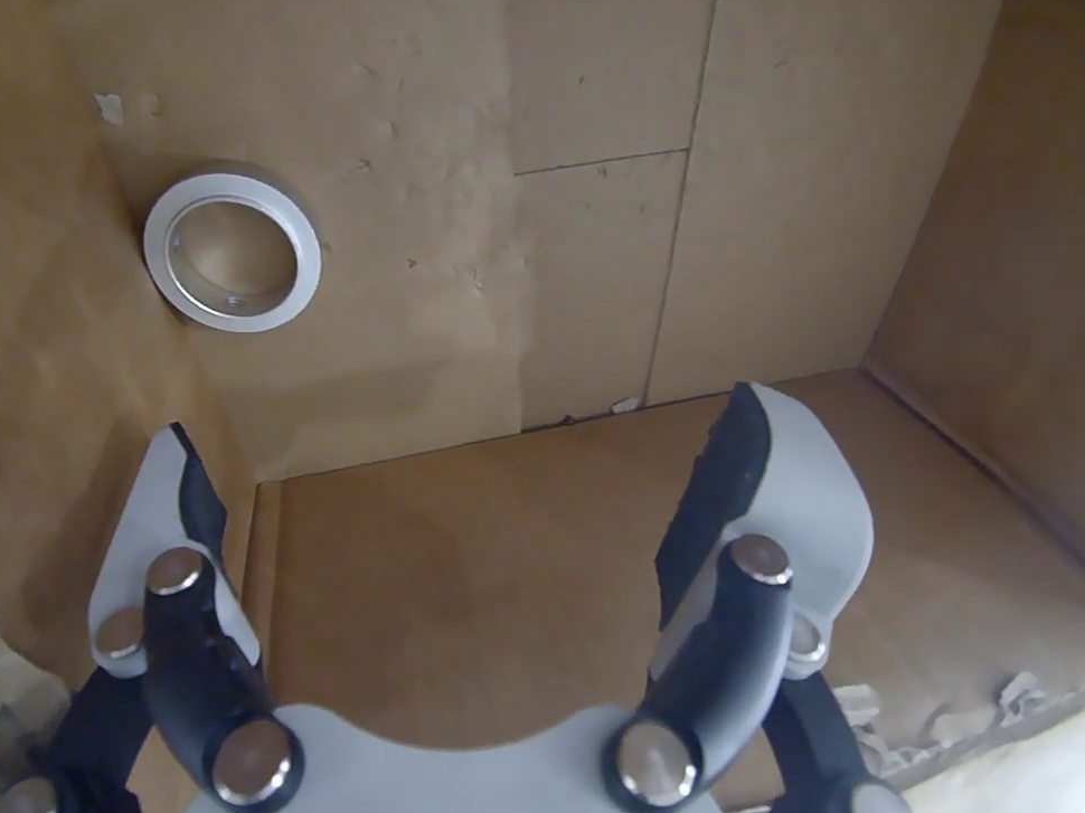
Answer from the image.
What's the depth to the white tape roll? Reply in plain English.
The white tape roll sits 16.3 centimeters from the camera.

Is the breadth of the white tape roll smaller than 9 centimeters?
Yes.

